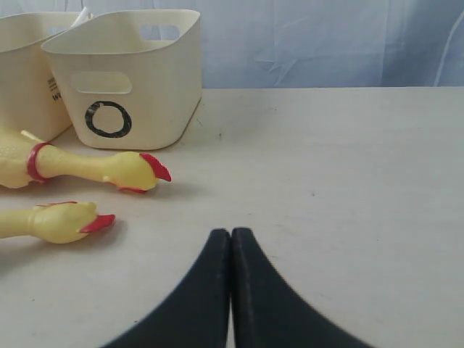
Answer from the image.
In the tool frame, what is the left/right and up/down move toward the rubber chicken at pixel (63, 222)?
Move the gripper 0.157 m left and 0.105 m down.
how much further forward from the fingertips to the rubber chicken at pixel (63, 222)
About 0.201 m along the axis.
